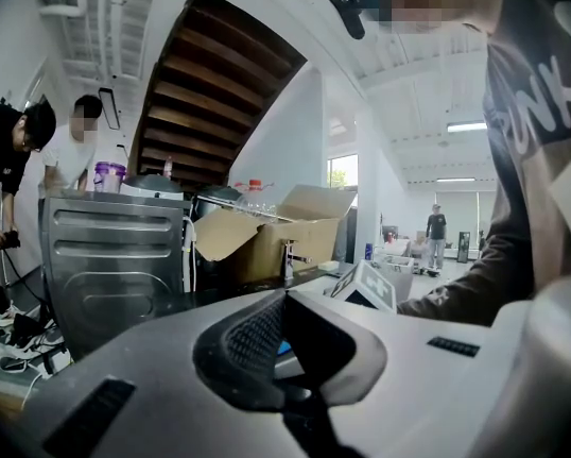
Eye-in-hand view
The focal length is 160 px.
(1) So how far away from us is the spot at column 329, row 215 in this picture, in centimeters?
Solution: 107.1 cm.
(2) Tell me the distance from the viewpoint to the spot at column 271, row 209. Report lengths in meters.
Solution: 0.833 m.
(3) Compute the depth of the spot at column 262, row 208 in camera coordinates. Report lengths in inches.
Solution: 31.3 in.
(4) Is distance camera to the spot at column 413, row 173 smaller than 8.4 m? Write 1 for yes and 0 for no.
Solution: 1
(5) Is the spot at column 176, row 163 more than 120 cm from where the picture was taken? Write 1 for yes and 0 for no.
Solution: 1
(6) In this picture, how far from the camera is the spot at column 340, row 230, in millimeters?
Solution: 1661 mm.
